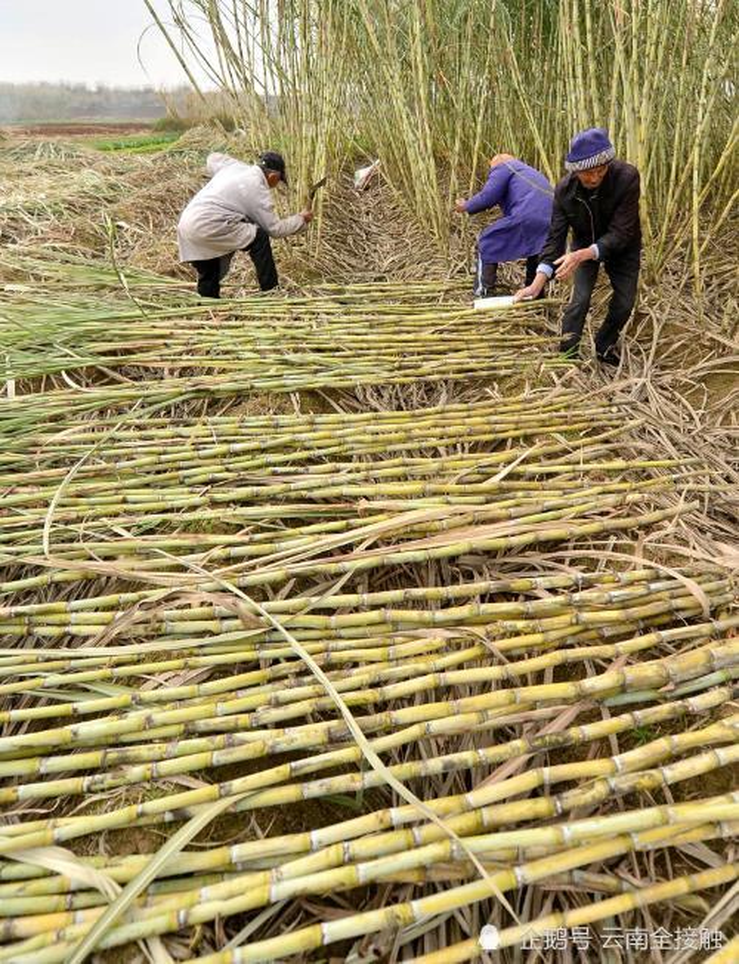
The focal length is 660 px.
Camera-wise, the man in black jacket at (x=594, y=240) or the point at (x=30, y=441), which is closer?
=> point at (x=30, y=441)
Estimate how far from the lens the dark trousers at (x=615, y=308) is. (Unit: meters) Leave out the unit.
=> 4.2
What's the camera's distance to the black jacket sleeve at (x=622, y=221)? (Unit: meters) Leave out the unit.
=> 3.9
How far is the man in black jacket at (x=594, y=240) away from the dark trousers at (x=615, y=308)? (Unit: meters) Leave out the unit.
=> 0.5
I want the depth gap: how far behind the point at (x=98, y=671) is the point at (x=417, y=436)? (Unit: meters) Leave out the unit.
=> 0.9
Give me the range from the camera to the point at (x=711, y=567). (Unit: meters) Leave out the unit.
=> 2.5
